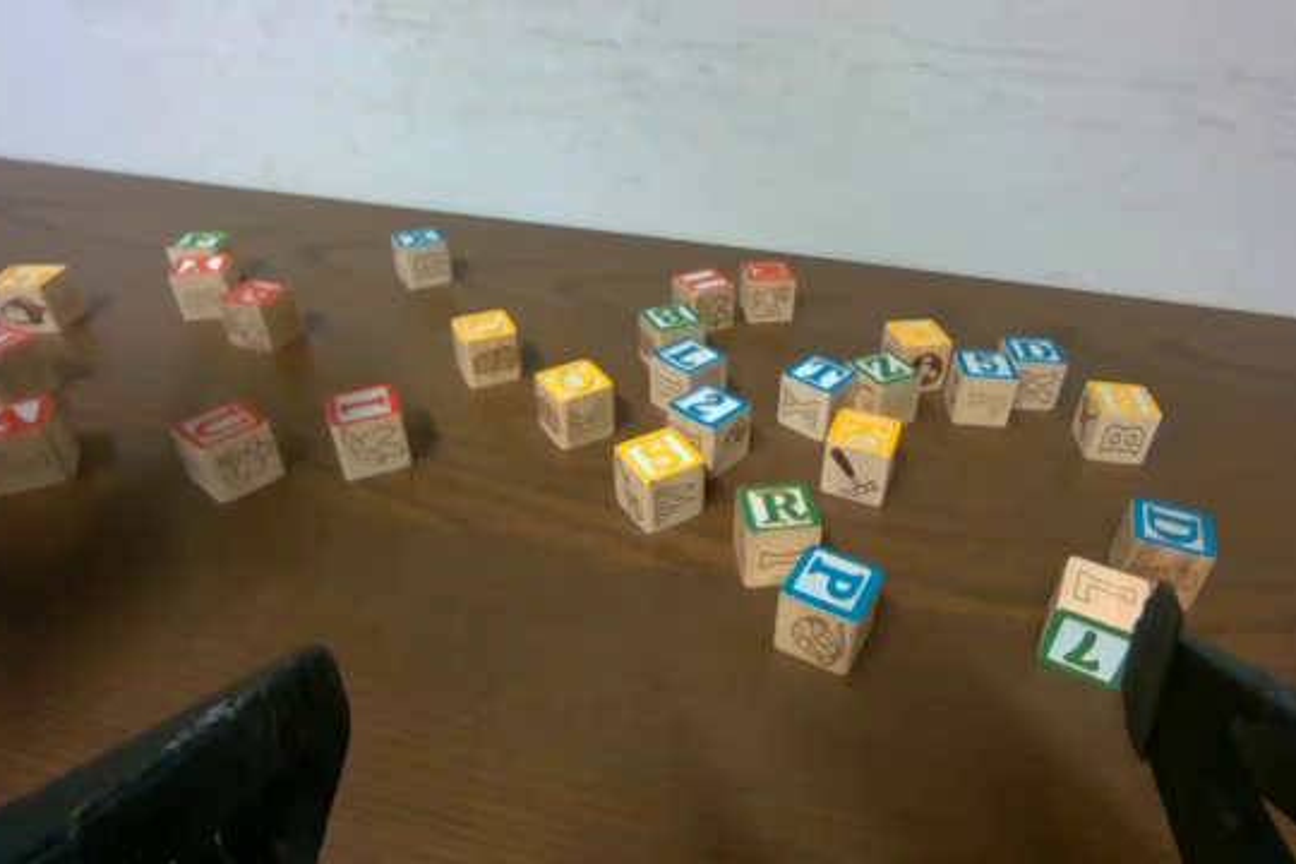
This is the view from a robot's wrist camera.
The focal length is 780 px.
Query: How wide is the cube @ (x=829, y=589) where the fingers would close on it? A rough figure will do.
Result: approx. 3cm
Query: the depth at the cube @ (x=829, y=589)? A rough figure will do.
Result: approx. 28cm
